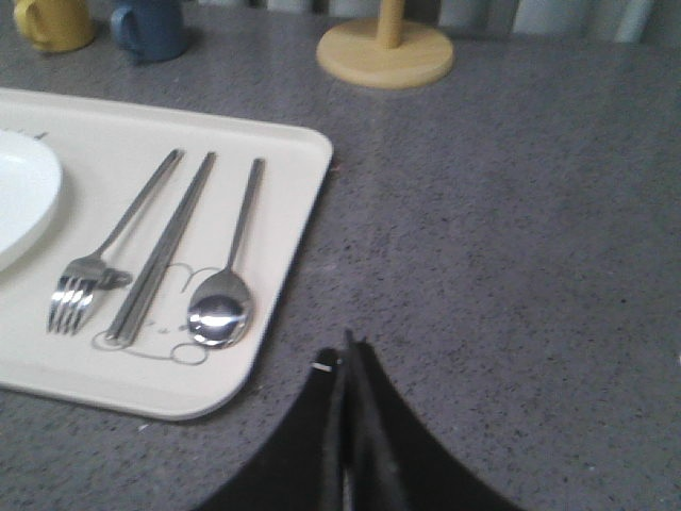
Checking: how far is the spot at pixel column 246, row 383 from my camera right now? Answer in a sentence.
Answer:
The estimated depth of the spot at pixel column 246, row 383 from the camera is 28.3 centimetres.
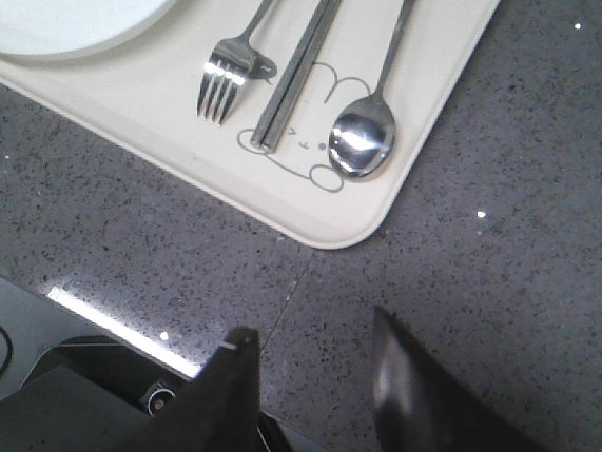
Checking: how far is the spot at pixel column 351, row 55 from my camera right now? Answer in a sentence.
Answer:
The estimated depth of the spot at pixel column 351, row 55 from the camera is 31.4 centimetres.
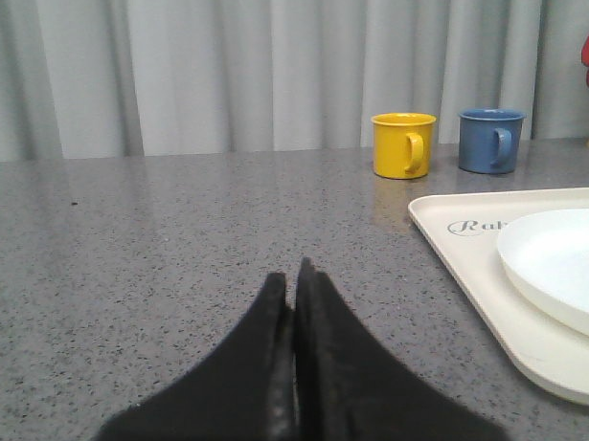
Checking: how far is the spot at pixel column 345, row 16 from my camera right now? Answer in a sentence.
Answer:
The estimated depth of the spot at pixel column 345, row 16 from the camera is 65.7 centimetres.
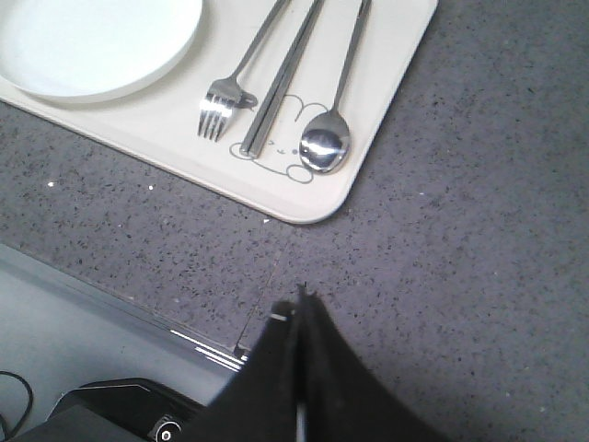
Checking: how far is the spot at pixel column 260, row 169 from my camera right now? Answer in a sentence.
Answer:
The estimated depth of the spot at pixel column 260, row 169 from the camera is 33.5 centimetres.
